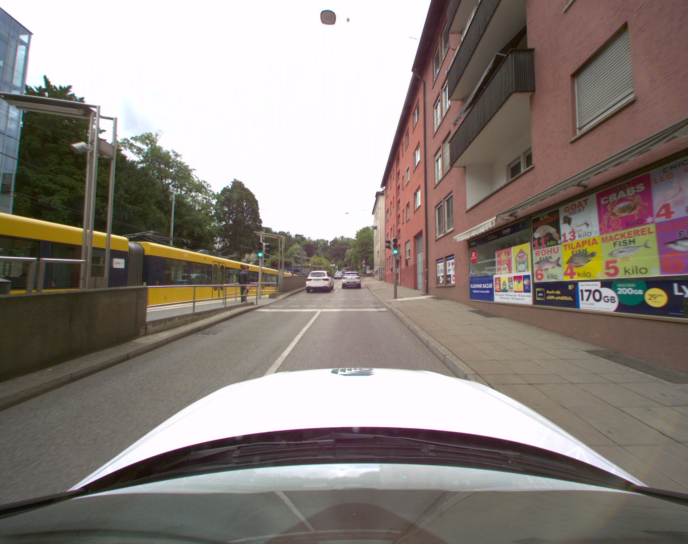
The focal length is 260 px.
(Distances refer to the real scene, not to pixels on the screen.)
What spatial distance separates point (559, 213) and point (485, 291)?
11.4 ft

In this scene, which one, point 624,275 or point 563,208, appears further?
point 563,208

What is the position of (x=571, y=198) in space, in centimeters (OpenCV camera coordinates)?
(438, -140, 505)

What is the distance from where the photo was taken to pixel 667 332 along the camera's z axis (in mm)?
3549

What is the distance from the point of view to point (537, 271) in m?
6.04

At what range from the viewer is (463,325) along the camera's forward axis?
6.32 metres

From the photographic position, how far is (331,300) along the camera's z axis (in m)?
13.7

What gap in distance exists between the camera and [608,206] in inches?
172

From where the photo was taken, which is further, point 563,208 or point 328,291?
point 328,291

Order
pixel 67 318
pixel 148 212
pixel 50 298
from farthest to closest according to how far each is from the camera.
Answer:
pixel 148 212 → pixel 67 318 → pixel 50 298

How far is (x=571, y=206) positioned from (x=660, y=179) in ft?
4.82

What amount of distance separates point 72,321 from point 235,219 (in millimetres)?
56115

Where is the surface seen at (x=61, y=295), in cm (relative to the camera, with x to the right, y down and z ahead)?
(-440, 38, 394)

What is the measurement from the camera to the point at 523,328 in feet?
19.3

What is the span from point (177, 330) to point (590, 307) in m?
8.78

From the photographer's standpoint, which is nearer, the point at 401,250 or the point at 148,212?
the point at 401,250

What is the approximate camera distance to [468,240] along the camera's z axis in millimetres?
9562

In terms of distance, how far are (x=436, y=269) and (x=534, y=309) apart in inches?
283

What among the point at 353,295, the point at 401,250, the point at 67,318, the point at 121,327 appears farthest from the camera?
the point at 401,250

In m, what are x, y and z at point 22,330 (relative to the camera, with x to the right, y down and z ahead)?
(-4.45, 0.81, 3.51)

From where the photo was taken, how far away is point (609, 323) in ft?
14.3

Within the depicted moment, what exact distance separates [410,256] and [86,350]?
677 inches

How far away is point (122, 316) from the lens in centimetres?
503
